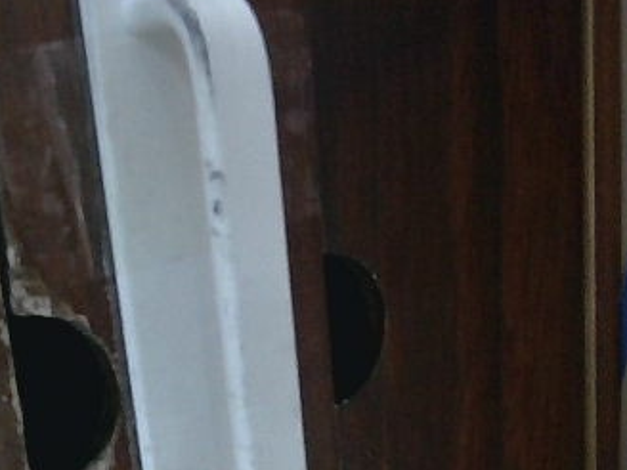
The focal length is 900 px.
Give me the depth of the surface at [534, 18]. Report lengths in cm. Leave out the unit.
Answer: 25.7
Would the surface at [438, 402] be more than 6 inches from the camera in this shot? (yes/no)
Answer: Yes
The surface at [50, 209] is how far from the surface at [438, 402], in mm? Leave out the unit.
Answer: 124
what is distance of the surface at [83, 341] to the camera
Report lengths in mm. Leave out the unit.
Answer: 183
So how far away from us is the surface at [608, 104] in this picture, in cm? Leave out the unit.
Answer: 27.6
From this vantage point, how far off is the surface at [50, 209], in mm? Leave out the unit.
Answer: 176
